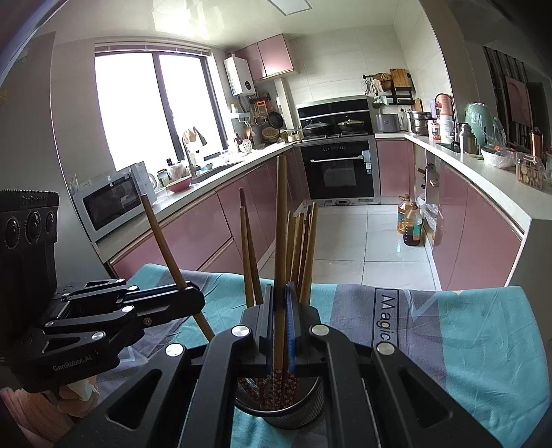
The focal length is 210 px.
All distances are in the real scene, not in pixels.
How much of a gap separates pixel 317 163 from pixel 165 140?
1600 millimetres

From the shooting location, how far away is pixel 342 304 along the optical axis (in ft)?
0.975

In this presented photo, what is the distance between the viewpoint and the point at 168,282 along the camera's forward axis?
1.517 ft

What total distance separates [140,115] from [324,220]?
2.029m

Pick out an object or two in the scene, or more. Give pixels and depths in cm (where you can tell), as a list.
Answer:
- dark holder (281, 411): 11.7 cm
- cloth (465, 344)

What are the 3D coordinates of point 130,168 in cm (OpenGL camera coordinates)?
(-69.9, 33.3, -79.4)

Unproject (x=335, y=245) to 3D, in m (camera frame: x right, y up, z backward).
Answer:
(0.496, -0.058, -1.757)

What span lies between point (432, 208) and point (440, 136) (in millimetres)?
577

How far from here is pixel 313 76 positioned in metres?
2.121

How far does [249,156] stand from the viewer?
1.914 metres

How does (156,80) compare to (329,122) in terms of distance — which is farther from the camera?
(329,122)

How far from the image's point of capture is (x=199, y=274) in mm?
450

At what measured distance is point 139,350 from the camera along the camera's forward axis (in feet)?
0.963

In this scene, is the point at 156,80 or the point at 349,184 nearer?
the point at 156,80

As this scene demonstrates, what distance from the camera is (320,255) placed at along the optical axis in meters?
1.681

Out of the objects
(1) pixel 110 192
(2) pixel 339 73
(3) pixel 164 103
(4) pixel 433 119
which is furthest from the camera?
(2) pixel 339 73

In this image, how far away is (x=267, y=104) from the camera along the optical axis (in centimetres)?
244.2

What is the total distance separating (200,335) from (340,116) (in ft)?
8.385
